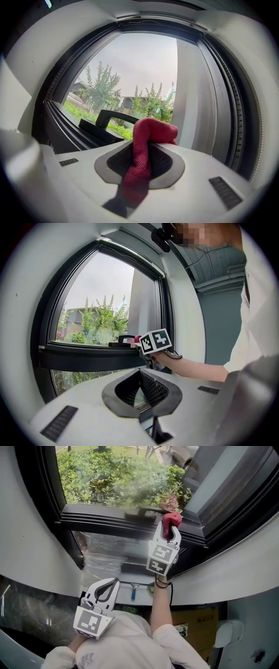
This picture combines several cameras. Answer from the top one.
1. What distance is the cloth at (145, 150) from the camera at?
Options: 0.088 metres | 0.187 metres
0.088 metres
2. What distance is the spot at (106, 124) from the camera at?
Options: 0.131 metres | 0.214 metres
0.131 metres
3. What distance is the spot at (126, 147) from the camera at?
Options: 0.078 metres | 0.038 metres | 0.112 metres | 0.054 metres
0.078 metres
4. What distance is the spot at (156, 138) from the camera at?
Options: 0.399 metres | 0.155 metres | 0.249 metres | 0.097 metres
0.097 metres
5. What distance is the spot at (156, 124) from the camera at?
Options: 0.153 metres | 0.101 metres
0.101 metres
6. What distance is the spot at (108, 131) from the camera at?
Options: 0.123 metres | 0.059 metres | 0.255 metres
0.123 metres
